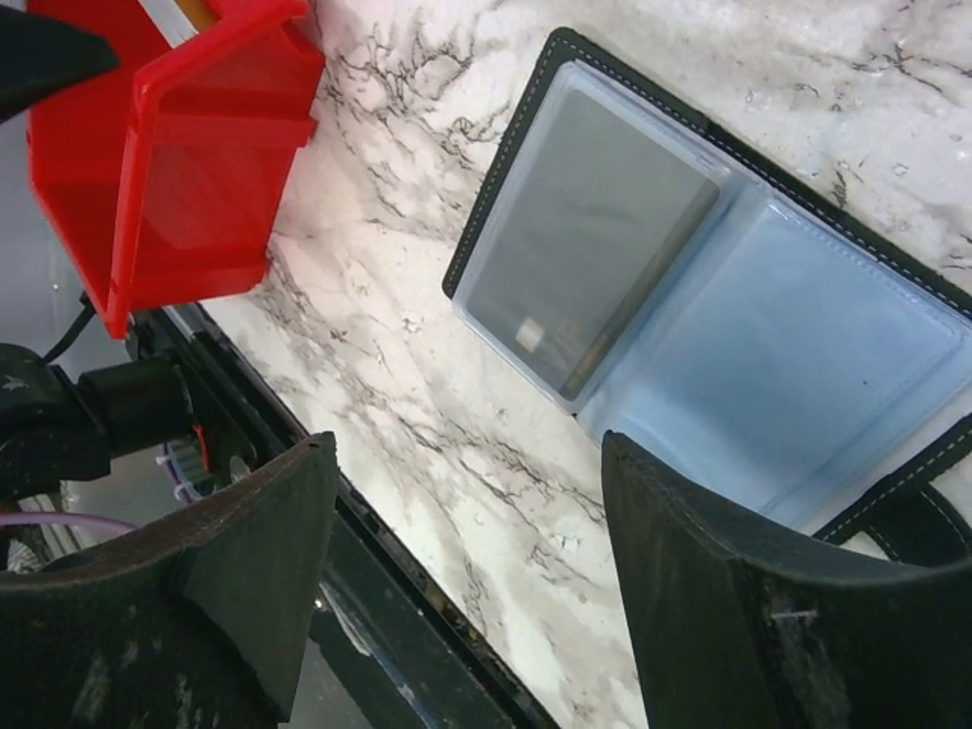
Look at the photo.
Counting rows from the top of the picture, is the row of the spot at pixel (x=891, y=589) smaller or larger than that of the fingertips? Larger.
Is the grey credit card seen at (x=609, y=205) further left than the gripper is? No.
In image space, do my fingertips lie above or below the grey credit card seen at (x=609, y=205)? Below.
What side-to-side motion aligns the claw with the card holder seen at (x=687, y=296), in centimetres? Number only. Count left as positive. -6.3
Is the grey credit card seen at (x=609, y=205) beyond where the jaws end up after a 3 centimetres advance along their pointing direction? Yes.
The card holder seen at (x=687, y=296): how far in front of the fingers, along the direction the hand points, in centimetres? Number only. 4.5
